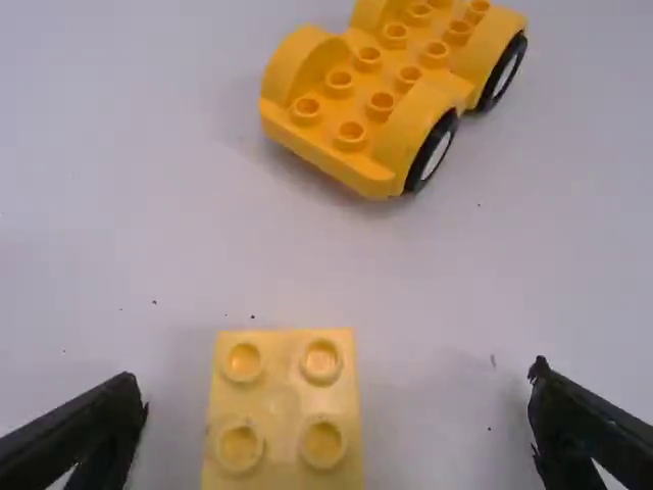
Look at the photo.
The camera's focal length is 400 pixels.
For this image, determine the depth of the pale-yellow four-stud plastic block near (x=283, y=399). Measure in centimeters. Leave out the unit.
8.2
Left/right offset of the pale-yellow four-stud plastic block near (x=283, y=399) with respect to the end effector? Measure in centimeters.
left: 1.1
